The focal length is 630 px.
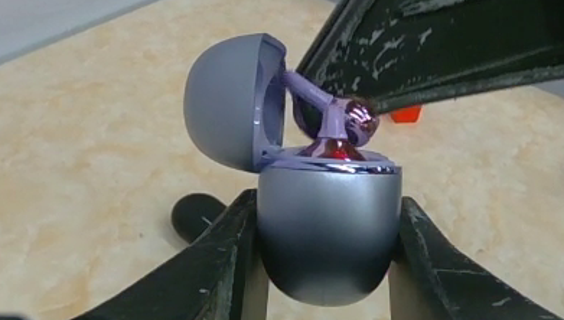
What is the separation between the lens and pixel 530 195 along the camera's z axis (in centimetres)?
55.6

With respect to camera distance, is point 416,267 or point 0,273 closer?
point 416,267

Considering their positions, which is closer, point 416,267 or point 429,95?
point 416,267

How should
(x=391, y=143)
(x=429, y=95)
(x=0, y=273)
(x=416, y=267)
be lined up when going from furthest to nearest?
1. (x=391, y=143)
2. (x=0, y=273)
3. (x=429, y=95)
4. (x=416, y=267)

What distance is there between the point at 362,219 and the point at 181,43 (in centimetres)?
59.3

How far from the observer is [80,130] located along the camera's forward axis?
53.7 cm

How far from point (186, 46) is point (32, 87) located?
166 mm

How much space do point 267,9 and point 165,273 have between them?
0.709 meters

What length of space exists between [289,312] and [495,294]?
0.347m

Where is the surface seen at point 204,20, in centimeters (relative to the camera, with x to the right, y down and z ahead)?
(-8.9, -16.2, 72.5)

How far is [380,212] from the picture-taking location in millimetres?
111

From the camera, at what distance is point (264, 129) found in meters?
0.116

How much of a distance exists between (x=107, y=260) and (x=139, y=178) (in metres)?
0.087

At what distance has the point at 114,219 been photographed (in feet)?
1.519

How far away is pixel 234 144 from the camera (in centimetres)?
11.4

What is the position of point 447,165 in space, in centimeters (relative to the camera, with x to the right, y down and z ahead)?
(15.5, 0.5, 57.3)

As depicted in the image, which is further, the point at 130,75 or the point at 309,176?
the point at 130,75

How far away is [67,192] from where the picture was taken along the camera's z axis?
0.477 m

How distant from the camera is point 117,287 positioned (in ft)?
1.370

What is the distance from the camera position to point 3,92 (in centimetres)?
56.2

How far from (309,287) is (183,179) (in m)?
0.402

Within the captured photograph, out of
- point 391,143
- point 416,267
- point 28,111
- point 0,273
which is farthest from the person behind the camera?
point 391,143

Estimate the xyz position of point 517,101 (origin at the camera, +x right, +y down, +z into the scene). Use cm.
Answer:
(26.7, -6.6, 68.7)
